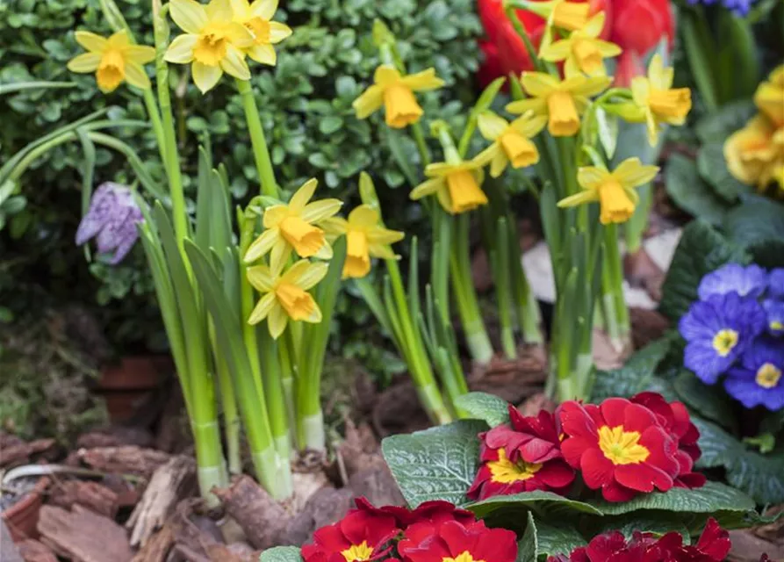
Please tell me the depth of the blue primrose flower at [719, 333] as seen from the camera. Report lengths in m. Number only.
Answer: 0.733
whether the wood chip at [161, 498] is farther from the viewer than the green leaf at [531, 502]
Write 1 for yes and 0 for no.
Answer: 1
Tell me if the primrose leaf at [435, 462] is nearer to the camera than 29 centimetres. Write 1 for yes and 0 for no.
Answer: 0
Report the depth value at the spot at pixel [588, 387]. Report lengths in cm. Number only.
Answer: 75.5
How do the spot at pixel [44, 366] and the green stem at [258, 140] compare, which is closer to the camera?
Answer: green stem at [258, 140]
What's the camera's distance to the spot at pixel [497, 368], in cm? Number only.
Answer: 80.2
